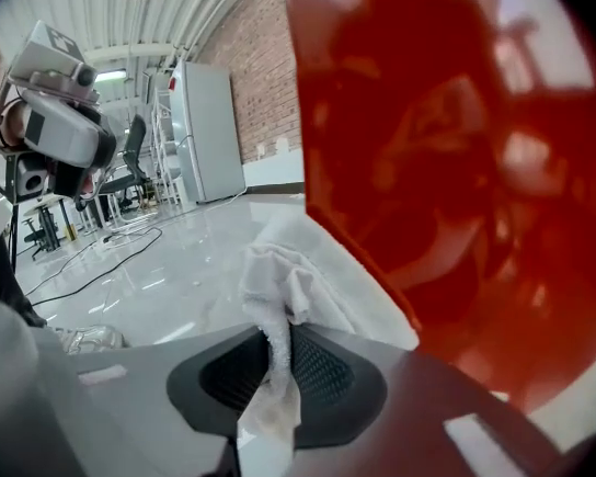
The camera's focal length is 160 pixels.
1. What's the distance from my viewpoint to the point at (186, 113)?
111 cm.
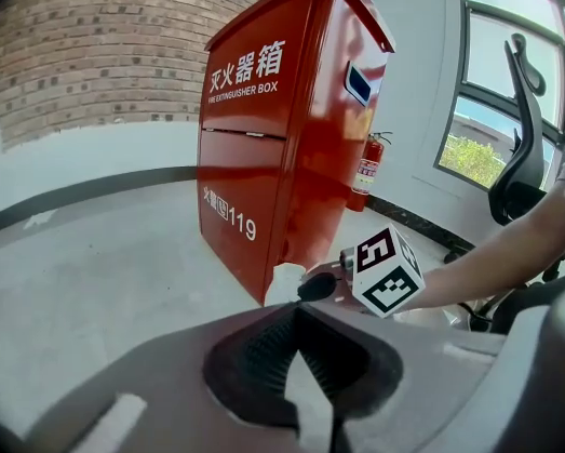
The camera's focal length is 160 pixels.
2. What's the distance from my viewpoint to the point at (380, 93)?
73 cm.
